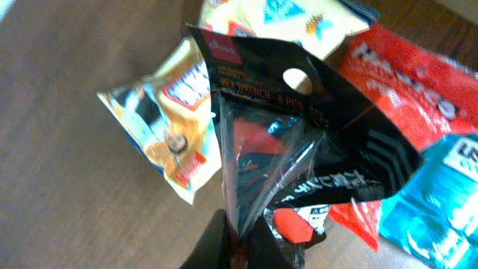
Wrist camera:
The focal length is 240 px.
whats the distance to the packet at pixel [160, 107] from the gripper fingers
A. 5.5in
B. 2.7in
A. 5.5in
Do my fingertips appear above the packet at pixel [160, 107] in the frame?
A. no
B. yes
A. no
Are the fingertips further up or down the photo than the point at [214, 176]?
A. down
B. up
A. down
